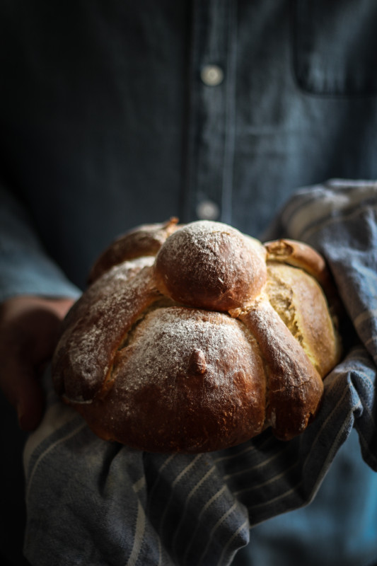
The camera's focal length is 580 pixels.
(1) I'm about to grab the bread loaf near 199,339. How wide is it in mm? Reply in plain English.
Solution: Probably around 200 mm.
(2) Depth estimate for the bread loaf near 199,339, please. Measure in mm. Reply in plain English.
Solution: Roughly 395 mm from the viewpoint.
